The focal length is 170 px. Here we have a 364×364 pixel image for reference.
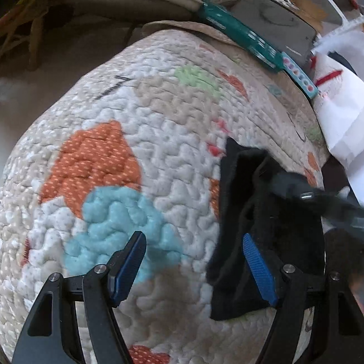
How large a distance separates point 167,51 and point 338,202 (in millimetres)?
329

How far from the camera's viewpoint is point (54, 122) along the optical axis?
0.139m

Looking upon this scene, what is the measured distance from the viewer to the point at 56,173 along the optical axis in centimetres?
11.7

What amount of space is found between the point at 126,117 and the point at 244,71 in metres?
0.418

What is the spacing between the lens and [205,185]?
0.601 ft

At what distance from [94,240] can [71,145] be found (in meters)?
0.087

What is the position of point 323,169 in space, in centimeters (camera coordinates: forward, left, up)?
(52.9, -57.3, 5.9)

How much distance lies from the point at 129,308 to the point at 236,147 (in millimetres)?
220

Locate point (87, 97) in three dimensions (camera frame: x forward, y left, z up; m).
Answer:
(0.161, 0.111, 0.097)

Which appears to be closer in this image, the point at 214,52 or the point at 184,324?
the point at 184,324

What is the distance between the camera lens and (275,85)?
0.457 meters

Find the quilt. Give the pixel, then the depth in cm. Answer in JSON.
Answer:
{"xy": [129, 157], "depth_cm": 15.0}

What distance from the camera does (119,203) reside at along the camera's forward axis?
132 mm

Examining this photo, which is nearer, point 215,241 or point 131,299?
point 131,299

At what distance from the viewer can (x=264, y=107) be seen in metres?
0.361

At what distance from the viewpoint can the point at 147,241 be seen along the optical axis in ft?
0.430

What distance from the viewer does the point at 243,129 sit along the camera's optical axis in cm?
27.6

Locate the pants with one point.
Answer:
(269,224)

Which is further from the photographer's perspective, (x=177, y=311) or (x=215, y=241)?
(x=215, y=241)
